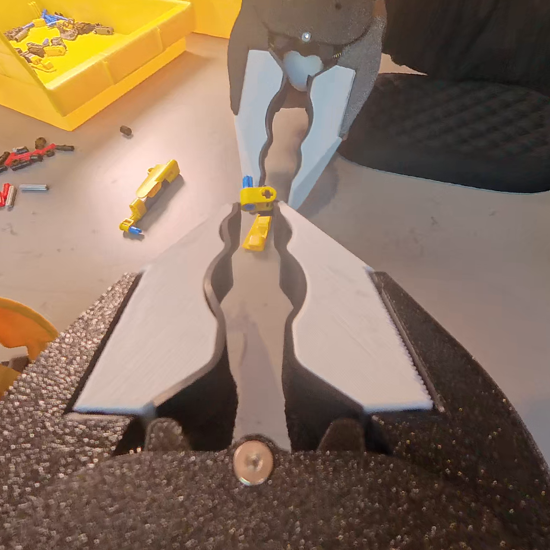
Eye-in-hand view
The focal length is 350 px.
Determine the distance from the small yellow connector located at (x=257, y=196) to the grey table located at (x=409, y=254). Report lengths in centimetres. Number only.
13.5
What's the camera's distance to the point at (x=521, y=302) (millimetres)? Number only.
215
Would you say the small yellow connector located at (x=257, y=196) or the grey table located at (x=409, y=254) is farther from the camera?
grey table
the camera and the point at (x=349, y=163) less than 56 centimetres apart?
yes
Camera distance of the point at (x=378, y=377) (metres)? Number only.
0.072
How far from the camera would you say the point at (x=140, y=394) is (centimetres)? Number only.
6.7
